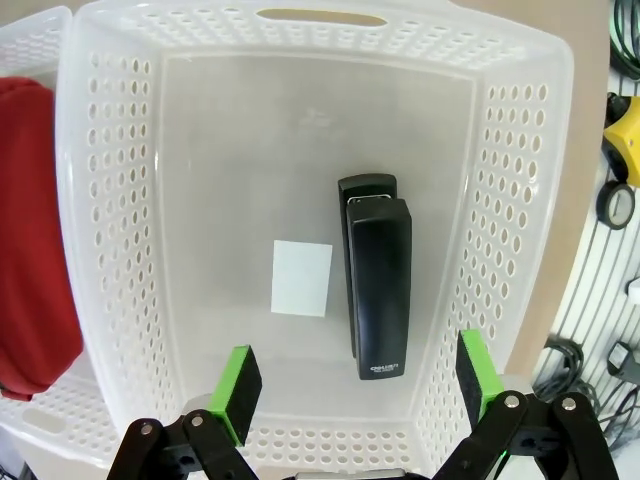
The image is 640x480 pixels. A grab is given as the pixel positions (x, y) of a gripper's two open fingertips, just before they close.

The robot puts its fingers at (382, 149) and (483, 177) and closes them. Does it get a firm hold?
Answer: No

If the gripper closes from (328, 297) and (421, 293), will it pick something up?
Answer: Yes

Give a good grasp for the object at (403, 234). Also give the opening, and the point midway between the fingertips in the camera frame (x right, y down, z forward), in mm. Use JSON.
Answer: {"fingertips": [[330, 289], [419, 279]], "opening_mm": 52, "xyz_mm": [31, 22, 207]}

